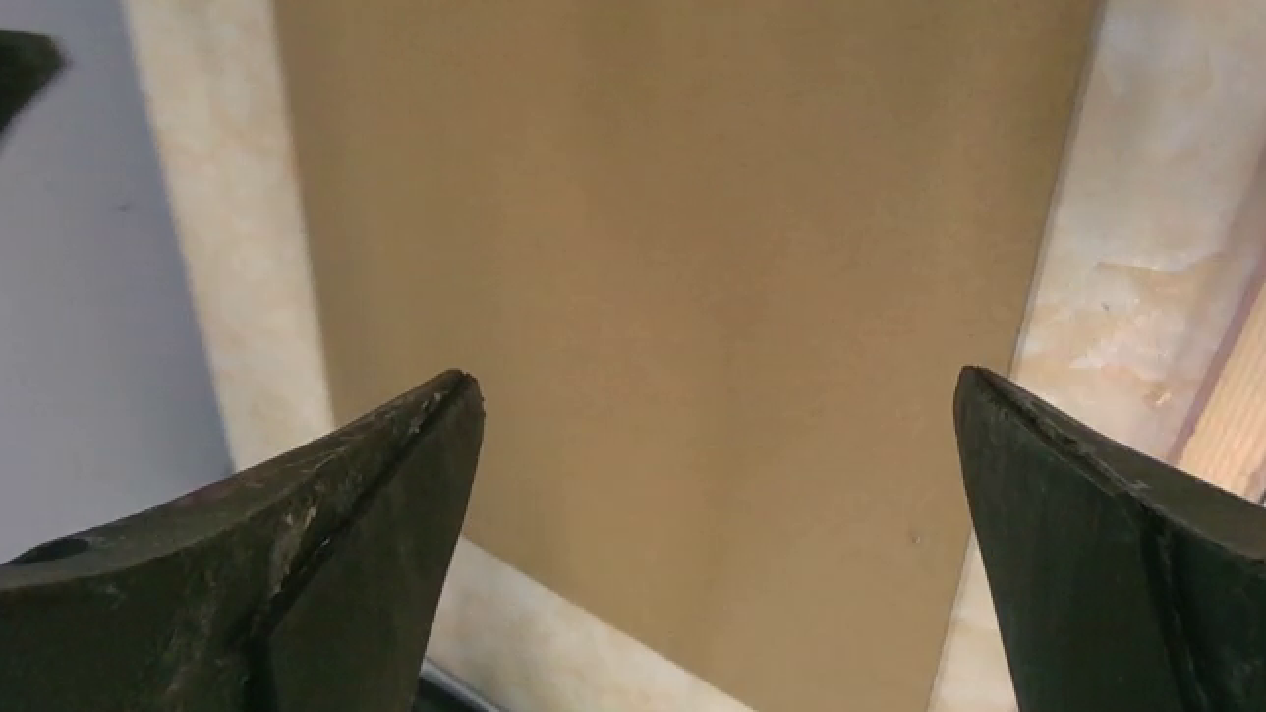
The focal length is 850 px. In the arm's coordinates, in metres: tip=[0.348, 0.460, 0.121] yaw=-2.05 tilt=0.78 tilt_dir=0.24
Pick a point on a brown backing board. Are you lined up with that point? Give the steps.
Brown backing board: pixel (685, 22)
Where the gripper would land if lowered straight down: (916, 251)
Offset right in the picture ~ -0.071 m
Offset up in the picture ~ 0.056 m
Picture right, in the arm's axes = (cos(yaw), sin(yaw)) = (cos(-2.05), sin(-2.05)) = (-0.461, -0.887)
Picture up, in the arm's axes = (-sin(yaw), cos(yaw)) = (0.887, -0.461)
Move = offset right * picture right + offset up * picture up = -0.071 * (-0.461, -0.887) + 0.056 * (0.887, -0.461) = (0.082, 0.037) m
Target = tip + move = (0.348, 0.460) + (0.082, 0.037) = (0.430, 0.497) m
Distance to move = sqrt(0.082**2 + 0.037**2) = 0.090 m
Lined up (within 0.02 m)? 0.090 >= 0.02, so no
